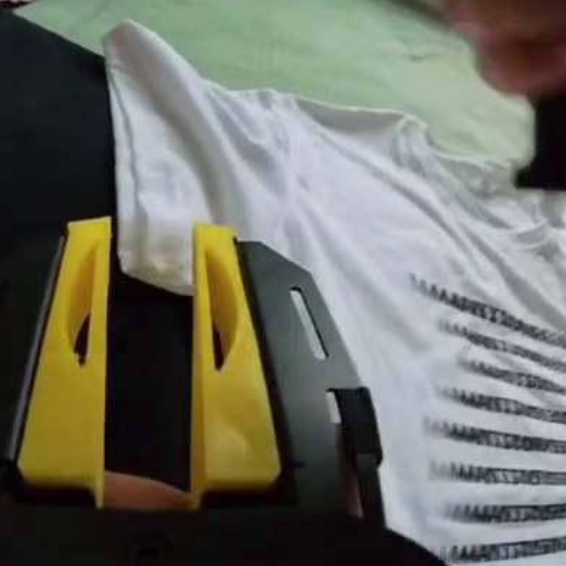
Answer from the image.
* **closer to viewer the surface at (232, 464) vs the surface at (415, 48):** the surface at (232, 464)
* **closer to viewer the surface at (374, 352) vs the surface at (438, 76):** the surface at (374, 352)
* **closer to viewer the surface at (71, 515) vs the surface at (12, 114):** the surface at (71, 515)
* **the surface at (381, 53) depth:** 780 mm
